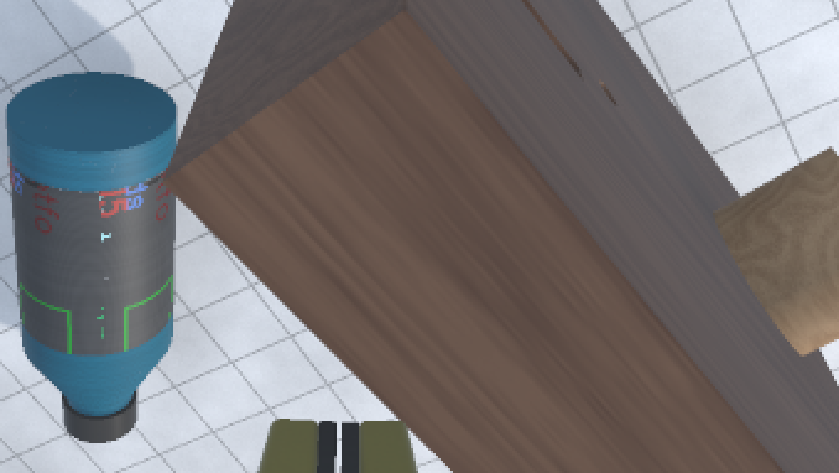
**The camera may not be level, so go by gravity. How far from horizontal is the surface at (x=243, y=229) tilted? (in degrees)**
0

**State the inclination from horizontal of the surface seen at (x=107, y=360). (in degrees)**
21

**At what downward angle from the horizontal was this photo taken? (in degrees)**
56

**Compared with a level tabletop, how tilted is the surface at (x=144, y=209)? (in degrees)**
51

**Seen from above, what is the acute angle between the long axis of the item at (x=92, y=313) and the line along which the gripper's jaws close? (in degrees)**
85

